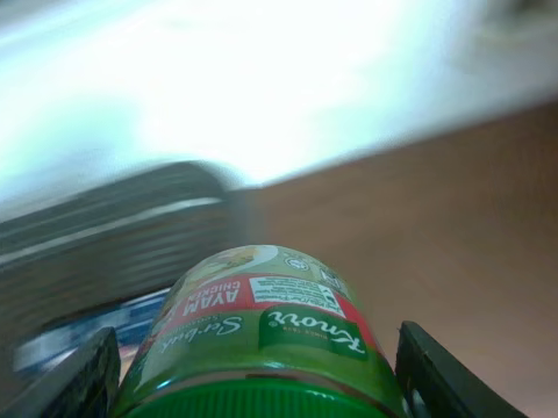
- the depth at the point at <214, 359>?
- 6.8 centimetres
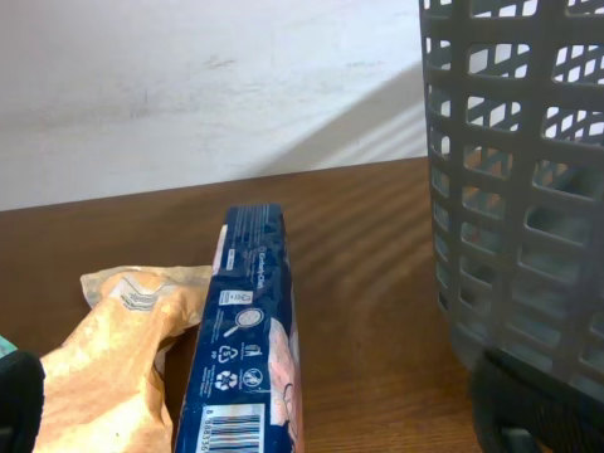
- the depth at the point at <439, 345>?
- 31.8 centimetres
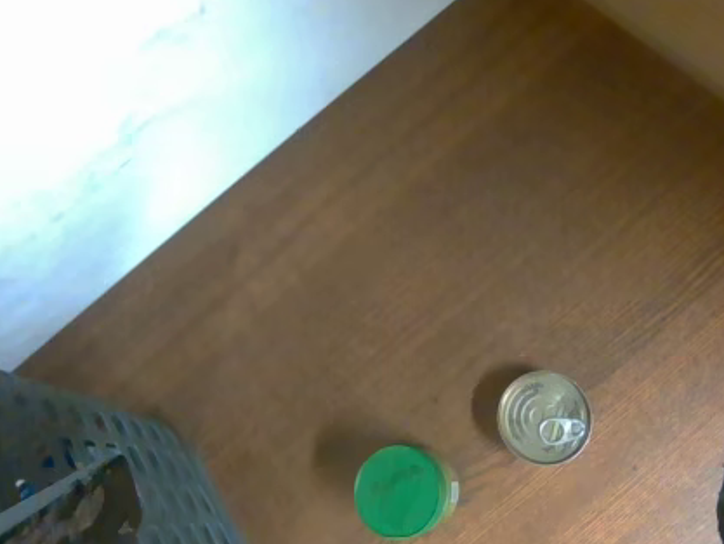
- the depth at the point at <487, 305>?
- 51.9 centimetres
